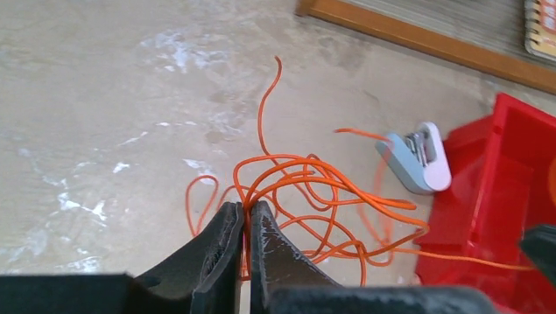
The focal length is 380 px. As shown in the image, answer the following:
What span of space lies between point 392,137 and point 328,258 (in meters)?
0.123

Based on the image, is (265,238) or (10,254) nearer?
(265,238)

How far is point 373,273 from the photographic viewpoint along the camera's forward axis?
33.8 cm

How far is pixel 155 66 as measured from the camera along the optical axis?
1.097 ft

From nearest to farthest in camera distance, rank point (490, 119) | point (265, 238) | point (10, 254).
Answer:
point (265, 238) < point (10, 254) < point (490, 119)

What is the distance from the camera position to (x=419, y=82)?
0.389 meters

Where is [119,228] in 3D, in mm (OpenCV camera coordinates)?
(-128, 58, 301)

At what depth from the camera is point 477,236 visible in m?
0.278

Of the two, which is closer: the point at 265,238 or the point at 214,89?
the point at 265,238

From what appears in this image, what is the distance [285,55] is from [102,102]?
172 mm

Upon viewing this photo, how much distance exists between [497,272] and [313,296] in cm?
39.8

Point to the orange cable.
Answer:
(302, 183)

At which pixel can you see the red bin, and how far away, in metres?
(521, 187), 0.385 metres

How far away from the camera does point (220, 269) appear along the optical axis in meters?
0.083

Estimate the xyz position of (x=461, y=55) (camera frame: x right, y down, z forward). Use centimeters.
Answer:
(18.4, -10.2, 37.7)

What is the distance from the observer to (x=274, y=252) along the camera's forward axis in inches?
3.64

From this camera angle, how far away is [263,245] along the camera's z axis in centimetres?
9.7

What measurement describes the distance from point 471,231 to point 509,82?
0.220 meters

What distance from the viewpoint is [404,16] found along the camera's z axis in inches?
15.17
